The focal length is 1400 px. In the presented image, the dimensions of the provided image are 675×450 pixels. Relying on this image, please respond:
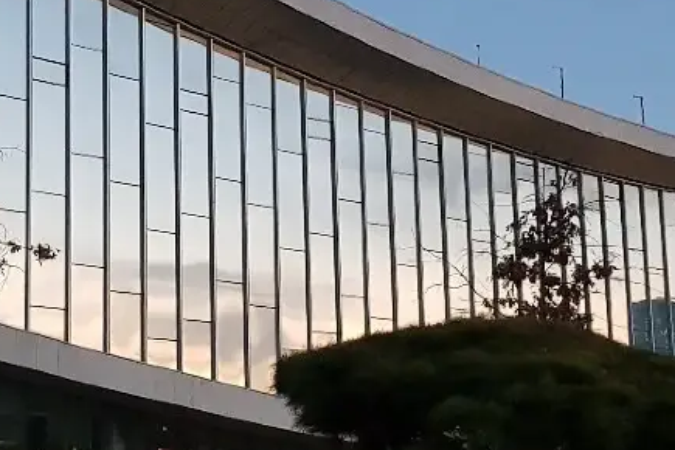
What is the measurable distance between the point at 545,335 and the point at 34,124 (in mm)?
24045

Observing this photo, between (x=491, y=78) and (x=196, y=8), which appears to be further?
(x=491, y=78)

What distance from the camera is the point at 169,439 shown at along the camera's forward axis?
42636 mm

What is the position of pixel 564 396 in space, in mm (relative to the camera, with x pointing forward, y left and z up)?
(12414, -1976, -1503)

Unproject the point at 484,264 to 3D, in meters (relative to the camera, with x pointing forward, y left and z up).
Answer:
(49.52, -5.14, -1.39)

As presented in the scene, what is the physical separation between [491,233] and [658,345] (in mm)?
11476

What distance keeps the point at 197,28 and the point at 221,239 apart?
20.9 feet

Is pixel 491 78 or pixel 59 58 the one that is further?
pixel 491 78

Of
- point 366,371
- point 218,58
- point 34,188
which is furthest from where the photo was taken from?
point 218,58

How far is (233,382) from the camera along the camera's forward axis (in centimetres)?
4071

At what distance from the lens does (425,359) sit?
13.5 metres

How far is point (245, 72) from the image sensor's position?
1687 inches

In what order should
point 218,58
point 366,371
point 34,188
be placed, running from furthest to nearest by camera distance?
point 218,58 > point 34,188 > point 366,371

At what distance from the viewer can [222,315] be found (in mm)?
40518

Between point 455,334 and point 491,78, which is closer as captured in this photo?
point 455,334

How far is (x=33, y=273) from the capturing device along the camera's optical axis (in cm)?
3503

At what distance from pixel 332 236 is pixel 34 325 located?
12.1m

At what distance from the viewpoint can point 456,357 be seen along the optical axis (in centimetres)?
1330

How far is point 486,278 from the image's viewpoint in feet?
161

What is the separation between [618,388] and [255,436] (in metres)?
32.7

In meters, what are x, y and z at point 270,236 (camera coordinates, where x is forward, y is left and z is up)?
(42.10, 2.02, -0.35)

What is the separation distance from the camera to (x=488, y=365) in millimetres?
12955

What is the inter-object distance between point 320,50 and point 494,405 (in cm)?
3206
